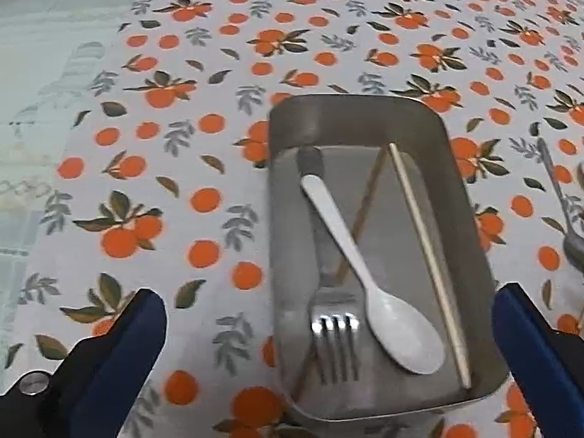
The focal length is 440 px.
I'm wondering whether the metal tray is less wide than 10 inches. (yes/no)
yes
Which is at a greater distance from the camera, the metal tray or the white spoon?
metal tray
Measure how far the metal fork at [331, 321] and the white spoon at [381, 293] are from each other. (in inches) Digits only.
1.5
Quick one: depth of the metal fork, in inches? Digits only.
9.5
